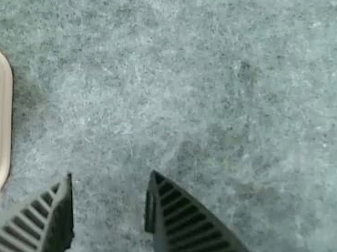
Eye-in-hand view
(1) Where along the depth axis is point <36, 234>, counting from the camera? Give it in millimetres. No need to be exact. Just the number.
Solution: 95
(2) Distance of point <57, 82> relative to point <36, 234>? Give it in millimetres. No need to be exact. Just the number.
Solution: 86
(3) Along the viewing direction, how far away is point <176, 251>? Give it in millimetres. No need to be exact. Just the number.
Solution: 105
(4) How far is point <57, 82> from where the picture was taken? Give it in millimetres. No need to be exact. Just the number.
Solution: 167
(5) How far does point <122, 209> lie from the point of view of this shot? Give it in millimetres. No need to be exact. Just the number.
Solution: 158
